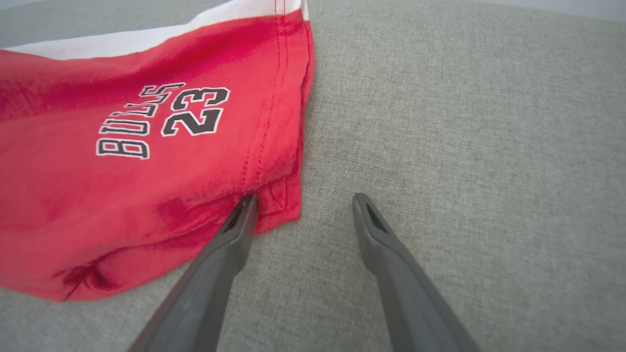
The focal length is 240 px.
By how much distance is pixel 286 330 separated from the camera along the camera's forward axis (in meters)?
0.083

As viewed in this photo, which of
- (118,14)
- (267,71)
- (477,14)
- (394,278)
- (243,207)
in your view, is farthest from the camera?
(118,14)

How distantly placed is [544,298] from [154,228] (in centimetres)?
14.5

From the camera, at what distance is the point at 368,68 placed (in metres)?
0.130

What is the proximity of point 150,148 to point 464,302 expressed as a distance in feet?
0.461

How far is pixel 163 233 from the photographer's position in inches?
3.75

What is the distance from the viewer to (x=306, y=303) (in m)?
0.086

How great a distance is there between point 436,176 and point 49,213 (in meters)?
0.166

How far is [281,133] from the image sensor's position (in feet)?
0.335

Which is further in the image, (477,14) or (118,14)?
(118,14)

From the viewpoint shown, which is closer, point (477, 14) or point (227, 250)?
point (227, 250)

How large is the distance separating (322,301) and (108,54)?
207 millimetres

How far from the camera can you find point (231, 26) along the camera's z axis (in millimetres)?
131

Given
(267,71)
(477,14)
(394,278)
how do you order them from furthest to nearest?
(477,14) → (267,71) → (394,278)

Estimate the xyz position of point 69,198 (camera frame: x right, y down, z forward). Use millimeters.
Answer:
(-105, 10, 99)

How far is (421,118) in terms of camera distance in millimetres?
112

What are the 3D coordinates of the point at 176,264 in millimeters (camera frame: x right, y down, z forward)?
(-56, 36, 98)

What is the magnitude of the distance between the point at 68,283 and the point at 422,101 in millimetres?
174

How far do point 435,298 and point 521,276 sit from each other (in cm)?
4.7

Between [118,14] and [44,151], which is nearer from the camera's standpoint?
[44,151]

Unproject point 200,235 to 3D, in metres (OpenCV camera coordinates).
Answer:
(-0.046, 0.025, 0.099)

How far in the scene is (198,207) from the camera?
9.8 cm

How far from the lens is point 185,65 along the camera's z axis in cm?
13.6
